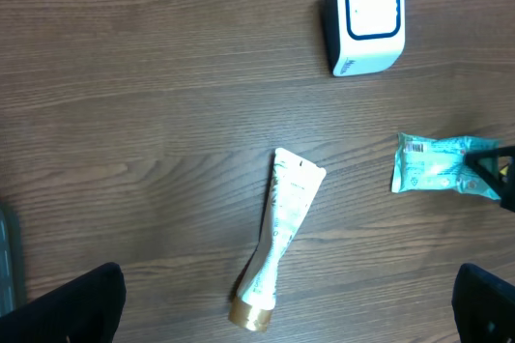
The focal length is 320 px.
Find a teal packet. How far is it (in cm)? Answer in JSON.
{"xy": [431, 168], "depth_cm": 42.1}
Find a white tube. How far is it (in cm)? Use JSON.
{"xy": [298, 175], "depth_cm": 39.4}
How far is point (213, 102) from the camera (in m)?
0.41
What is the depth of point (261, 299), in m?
0.35
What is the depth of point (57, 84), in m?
0.39
